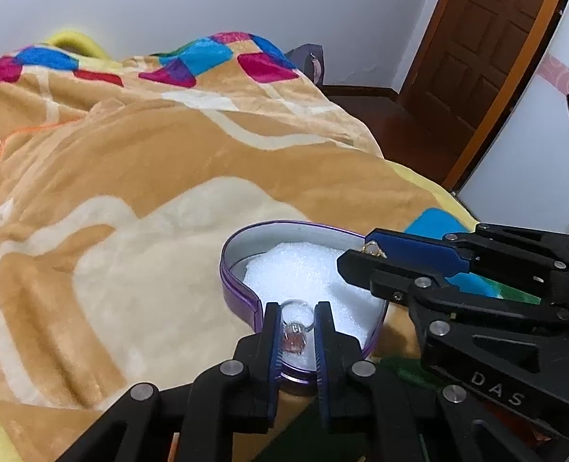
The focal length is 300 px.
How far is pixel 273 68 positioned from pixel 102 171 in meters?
0.498

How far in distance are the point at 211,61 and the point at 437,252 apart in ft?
1.995

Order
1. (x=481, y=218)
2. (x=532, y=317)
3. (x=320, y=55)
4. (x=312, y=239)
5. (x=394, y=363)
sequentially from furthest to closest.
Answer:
(x=320, y=55) → (x=481, y=218) → (x=312, y=239) → (x=394, y=363) → (x=532, y=317)

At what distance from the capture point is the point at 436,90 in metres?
1.623

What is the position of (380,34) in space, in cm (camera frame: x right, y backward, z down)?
(59.9, -152.6, -127.3)

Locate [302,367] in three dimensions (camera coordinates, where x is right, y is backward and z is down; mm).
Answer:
(8, -123, 61)

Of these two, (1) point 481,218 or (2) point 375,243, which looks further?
(1) point 481,218

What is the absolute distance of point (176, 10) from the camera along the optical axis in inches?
37.61

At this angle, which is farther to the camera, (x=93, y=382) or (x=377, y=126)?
(x=377, y=126)

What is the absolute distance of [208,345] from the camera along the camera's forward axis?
154mm

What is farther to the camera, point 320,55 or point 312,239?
point 320,55

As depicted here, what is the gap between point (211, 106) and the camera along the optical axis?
474 millimetres

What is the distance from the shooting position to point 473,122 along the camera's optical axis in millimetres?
1446

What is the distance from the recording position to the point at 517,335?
0.233 feet

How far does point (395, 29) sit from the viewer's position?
1520 millimetres

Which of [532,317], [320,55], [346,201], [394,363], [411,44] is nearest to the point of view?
[532,317]

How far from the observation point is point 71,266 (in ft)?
0.531

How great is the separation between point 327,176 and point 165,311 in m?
0.180

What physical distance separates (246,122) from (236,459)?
28.3cm

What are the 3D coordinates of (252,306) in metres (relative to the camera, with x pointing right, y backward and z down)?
(-0.017, -0.147, 0.038)

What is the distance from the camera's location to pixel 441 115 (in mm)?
1645

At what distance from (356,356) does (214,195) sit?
6.65 inches

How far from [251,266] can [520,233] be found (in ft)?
0.532
